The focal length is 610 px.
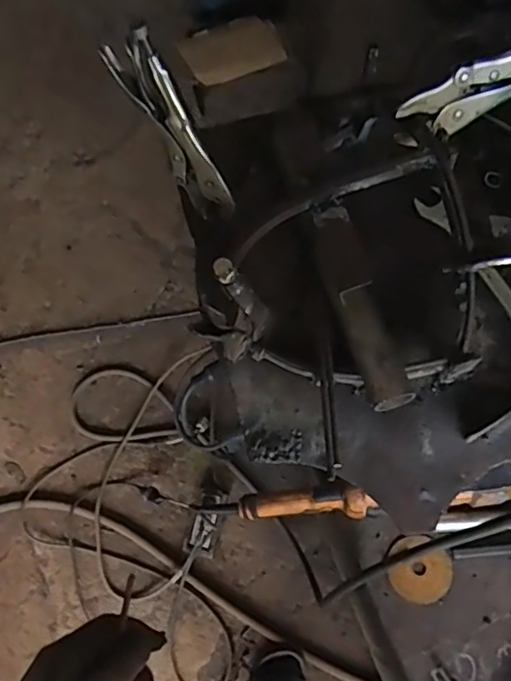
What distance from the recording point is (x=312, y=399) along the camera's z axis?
1.628ft

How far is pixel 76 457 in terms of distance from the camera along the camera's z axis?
1369 millimetres

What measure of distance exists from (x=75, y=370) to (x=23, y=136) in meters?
0.774

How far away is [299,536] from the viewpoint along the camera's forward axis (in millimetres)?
1250

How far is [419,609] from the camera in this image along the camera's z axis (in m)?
0.718

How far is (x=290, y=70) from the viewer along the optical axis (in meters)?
1.737

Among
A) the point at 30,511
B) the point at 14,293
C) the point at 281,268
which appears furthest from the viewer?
the point at 14,293

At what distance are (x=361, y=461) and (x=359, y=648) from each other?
85.3cm

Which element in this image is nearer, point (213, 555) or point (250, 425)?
point (250, 425)

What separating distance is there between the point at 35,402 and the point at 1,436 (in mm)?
109

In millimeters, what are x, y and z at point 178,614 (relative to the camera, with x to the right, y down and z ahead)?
(-156, 555, 1214)

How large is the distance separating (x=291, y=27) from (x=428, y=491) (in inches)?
62.36

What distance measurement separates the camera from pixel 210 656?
118.5 centimetres

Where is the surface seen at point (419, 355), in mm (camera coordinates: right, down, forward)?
(135, 13, 502)

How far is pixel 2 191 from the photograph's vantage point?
1.713m

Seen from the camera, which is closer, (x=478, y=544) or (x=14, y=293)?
(x=478, y=544)

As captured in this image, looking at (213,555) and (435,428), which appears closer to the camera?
(435,428)

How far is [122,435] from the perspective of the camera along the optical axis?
4.521ft

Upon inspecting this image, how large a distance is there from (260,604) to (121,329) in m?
0.713

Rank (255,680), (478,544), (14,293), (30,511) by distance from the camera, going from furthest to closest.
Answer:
(14,293), (30,511), (255,680), (478,544)

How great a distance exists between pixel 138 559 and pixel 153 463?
0.666 feet

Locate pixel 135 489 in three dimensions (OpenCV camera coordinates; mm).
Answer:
(-263, 326, 1313)

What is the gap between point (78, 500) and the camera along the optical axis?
1.324 metres
